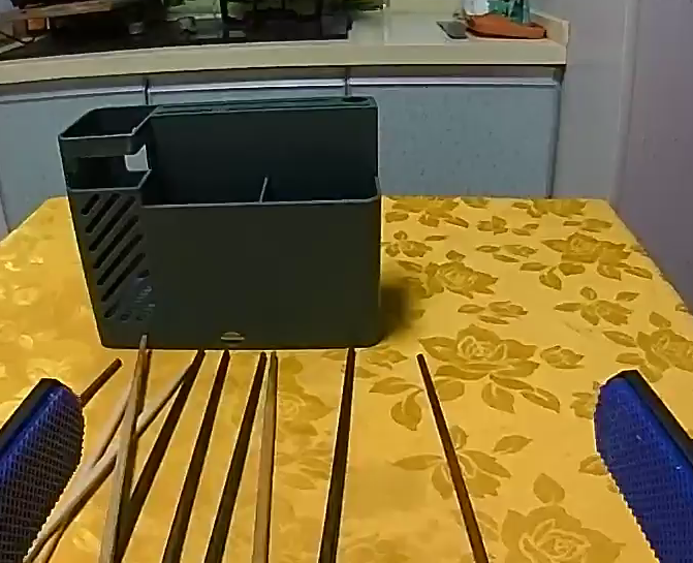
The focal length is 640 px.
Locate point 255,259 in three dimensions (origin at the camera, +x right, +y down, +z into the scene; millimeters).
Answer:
(-60, -14, 417)

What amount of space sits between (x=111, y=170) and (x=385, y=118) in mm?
772

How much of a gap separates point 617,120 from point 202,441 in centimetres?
73.9

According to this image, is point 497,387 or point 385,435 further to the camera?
point 497,387

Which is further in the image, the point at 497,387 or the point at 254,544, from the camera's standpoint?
the point at 497,387

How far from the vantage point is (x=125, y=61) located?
105.3 cm

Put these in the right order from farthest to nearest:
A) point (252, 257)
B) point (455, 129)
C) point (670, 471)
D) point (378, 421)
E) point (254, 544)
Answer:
point (455, 129)
point (252, 257)
point (378, 421)
point (254, 544)
point (670, 471)

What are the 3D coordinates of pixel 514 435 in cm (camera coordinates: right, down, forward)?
(10.1, 9.5, 37.0)

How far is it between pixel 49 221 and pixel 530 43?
828 millimetres

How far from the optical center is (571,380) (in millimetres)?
410

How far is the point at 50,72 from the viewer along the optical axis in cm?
105.7

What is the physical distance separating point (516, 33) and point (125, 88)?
28.71 inches

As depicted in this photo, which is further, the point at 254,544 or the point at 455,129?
the point at 455,129

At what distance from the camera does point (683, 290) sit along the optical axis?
0.95 meters

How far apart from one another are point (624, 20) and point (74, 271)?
0.75 metres

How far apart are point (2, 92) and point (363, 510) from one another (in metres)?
1.12

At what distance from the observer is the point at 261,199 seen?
1.359 feet

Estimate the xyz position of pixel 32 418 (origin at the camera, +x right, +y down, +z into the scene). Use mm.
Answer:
(-51, 24, 94)

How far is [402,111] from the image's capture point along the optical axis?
1090 millimetres

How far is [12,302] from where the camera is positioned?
0.51 m

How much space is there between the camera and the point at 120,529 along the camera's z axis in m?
0.31

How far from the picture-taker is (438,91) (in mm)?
1070

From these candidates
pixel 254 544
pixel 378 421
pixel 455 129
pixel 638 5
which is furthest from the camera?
pixel 455 129
